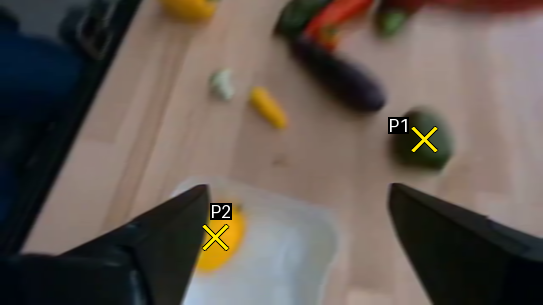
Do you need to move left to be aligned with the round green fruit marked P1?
No.
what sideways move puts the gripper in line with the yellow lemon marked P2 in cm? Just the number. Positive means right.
-5.7
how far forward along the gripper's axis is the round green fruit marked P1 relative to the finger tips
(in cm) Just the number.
18.0
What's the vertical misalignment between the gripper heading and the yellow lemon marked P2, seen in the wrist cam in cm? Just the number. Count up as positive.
-9.5
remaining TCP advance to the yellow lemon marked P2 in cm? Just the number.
9.9
